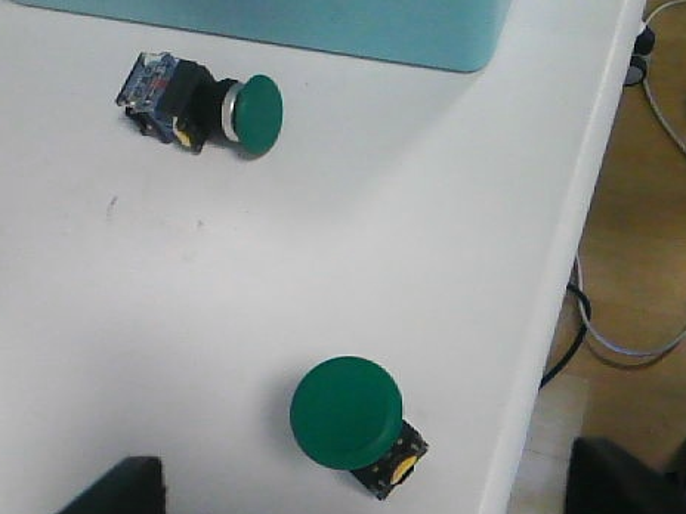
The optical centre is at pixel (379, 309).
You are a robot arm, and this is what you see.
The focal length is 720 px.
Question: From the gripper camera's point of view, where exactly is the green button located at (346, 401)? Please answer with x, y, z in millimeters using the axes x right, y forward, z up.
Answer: [-11, 239, -30]

